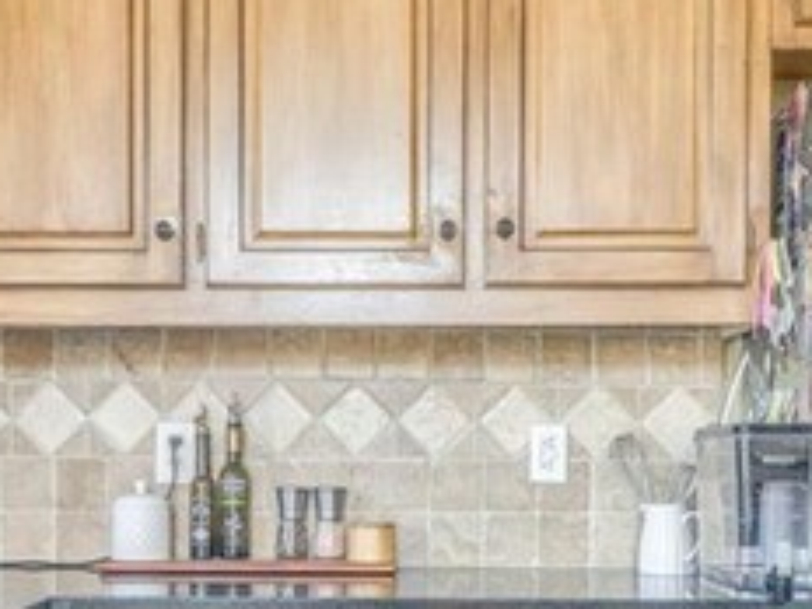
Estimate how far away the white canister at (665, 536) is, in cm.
248.6
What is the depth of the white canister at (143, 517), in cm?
257.6
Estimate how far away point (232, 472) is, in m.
2.637
